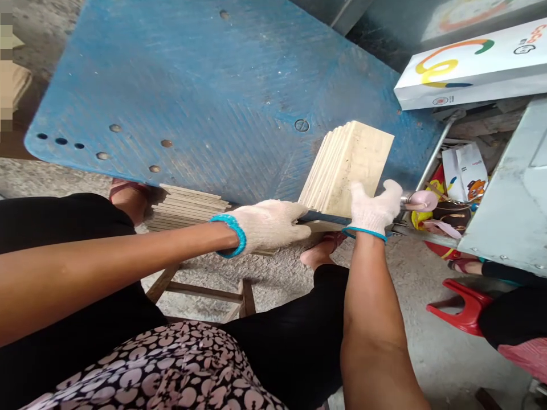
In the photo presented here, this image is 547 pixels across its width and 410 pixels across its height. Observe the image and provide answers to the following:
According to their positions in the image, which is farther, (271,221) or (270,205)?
(270,205)

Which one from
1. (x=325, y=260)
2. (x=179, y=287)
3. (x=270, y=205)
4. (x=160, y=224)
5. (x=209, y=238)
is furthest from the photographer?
(x=325, y=260)

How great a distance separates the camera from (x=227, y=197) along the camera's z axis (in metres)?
0.44

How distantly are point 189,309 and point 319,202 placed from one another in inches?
26.14

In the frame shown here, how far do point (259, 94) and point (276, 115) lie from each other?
0.06 meters

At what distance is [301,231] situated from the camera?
0.821 feet

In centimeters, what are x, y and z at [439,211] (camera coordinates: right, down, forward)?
(73.9, 4.0, 80.3)

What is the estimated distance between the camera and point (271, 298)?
741mm

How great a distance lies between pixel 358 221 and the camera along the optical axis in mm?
298

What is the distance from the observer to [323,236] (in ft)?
2.31

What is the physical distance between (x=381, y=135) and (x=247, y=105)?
0.964 ft

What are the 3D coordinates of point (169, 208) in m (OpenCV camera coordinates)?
(-0.196, 0.007, 0.377)

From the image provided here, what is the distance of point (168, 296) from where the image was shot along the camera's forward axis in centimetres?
65.8

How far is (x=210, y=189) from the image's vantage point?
1.386ft

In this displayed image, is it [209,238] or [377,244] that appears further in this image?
[377,244]

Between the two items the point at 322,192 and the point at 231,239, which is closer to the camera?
the point at 231,239

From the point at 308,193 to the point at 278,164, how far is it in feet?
0.38

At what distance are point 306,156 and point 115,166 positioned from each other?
392 millimetres

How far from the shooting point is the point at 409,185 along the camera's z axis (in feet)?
1.84

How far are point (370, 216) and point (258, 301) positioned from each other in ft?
2.17

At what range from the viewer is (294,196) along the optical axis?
0.48 m

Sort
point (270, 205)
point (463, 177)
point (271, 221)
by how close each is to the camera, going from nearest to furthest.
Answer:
1. point (271, 221)
2. point (270, 205)
3. point (463, 177)

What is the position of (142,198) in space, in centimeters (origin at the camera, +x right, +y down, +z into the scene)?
(-34.0, -2.2, 52.6)
